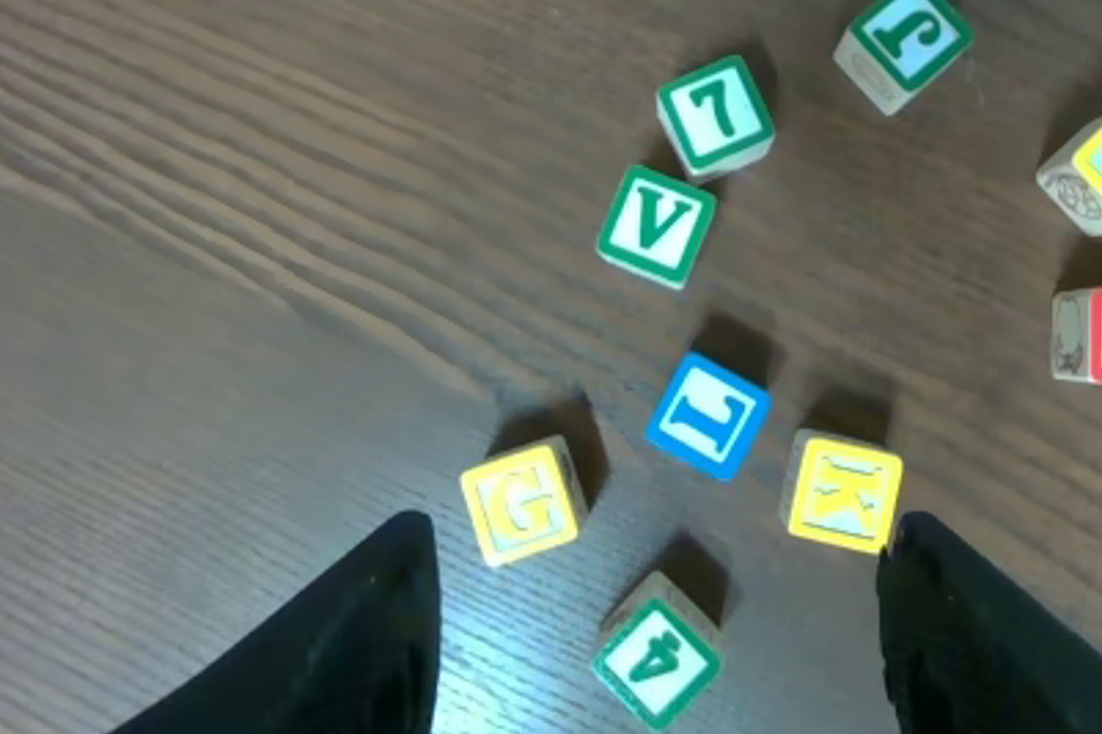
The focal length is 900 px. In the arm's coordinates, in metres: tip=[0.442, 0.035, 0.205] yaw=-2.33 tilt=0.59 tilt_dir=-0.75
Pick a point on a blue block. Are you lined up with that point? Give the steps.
Blue block: at (710, 413)
Going straight down, the gripper lands at: (652, 437)
Error right in the image ≈ 0.018 m
Error up in the image ≈ 0.007 m
Image right, in the arm's axes = (cos(yaw), sin(yaw)) = (cos(-2.33), sin(-2.33)) = (-0.688, -0.725)
Image up, in the arm's axes = (-sin(yaw), cos(yaw)) = (0.725, -0.688)
Move = error right × image right + error up × image up = 0.018 × (-0.688, -0.725) + 0.007 × (0.725, -0.688) = (-0.007, -0.018) m
Goal = tip + move = (0.442, 0.035) + (-0.007, -0.018) = (0.435, 0.017) m
Distance to move = √((-0.007)² + (-0.018)²) = 0.019 m
Lined up (within 0.02 m)? 0.019 < 0.02, so yes
